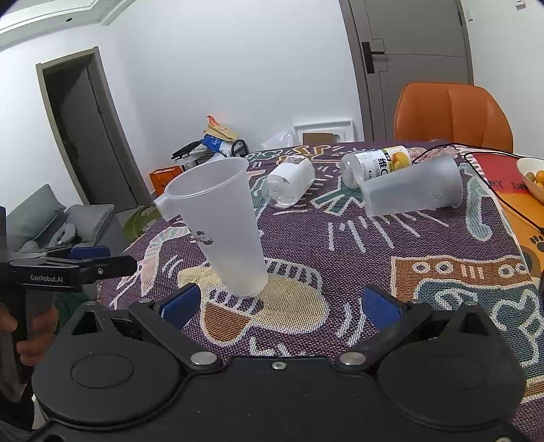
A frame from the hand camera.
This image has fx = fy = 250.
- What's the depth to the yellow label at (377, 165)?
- Approximately 0.42 m
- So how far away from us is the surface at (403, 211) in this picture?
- Approximately 0.35 m
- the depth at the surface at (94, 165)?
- Approximately 2.47 m
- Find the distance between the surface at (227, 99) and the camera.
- Approximately 1.93 m
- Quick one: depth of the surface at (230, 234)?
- Approximately 0.24 m
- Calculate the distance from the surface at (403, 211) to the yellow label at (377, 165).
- Approximately 0.11 m
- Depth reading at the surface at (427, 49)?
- Approximately 1.18 m
